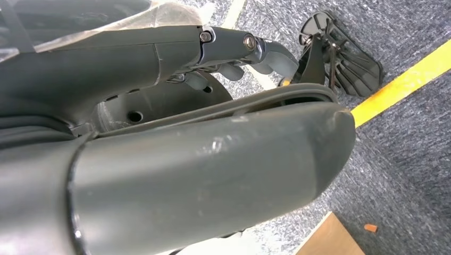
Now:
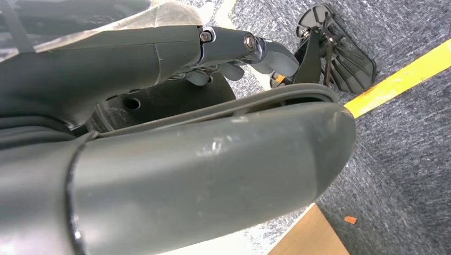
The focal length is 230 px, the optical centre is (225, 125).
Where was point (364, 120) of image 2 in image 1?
[376, 123]
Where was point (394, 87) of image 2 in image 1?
[403, 88]
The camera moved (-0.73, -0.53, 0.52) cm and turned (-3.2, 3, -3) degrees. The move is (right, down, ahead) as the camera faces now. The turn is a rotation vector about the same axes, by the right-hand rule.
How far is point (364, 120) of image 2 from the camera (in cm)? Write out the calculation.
In image 1: (376, 123)
Lens distortion: small
With the camera's turn undone = (376, 123) rotated by (3.2, -3, 3) degrees = (360, 118)
Disparity in x = 360 - 364 = -4 px, too small to triangulate
Depth by eye ≈ 47.4 cm
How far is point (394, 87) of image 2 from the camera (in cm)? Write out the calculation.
In image 1: (403, 88)
Lens distortion: small
With the camera's turn undone = (403, 88) rotated by (3.2, -3, 3) degrees = (388, 85)
Disparity in x = 388 - 394 = -6 px, too small to triangulate
Depth by eye ≈ 42.4 cm
